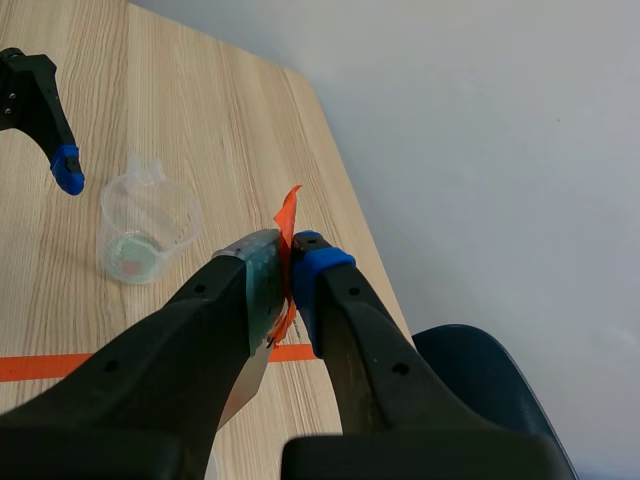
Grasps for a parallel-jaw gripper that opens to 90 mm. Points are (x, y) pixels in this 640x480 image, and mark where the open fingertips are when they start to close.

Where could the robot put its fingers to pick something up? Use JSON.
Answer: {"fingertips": [[153, 240], [197, 277]]}

